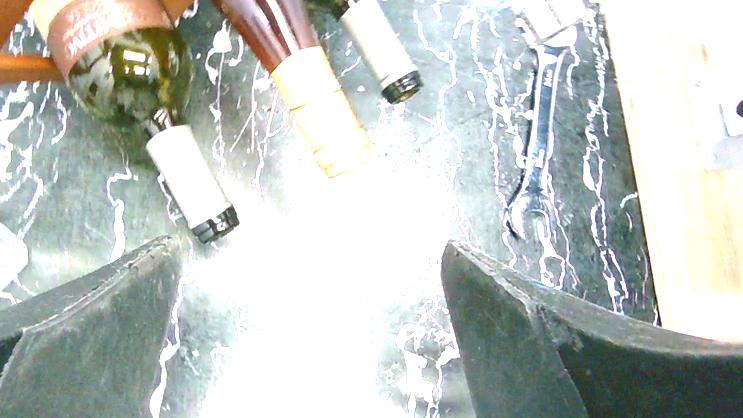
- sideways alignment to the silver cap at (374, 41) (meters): right: 0.041
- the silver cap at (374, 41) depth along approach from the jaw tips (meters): 0.191
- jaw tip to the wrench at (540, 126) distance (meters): 0.352
